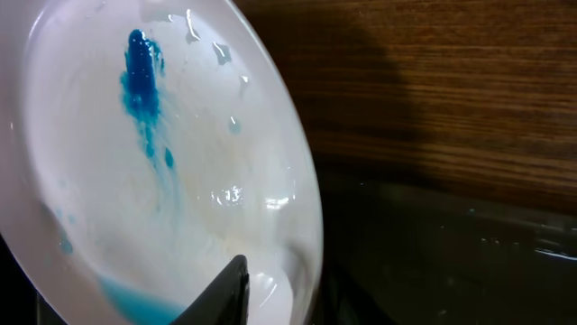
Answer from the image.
closer: the plate located at x=135, y=181 or pixel x=89, y=255:
the plate located at x=135, y=181
pixel x=112, y=286 farther than pixel x=375, y=58 by:
4.4 cm
distance between the plate located at x=135, y=181 and pixel x=102, y=85:
4.3 cm
pixel x=493, y=52 → pixel x=61, y=162 length:
19.1 cm
which farther pixel x=419, y=113 vs pixel x=102, y=85:
pixel x=102, y=85
depth of pixel x=61, y=162:
14.8 cm
viewer distance to pixel x=493, y=52:
9.1 cm
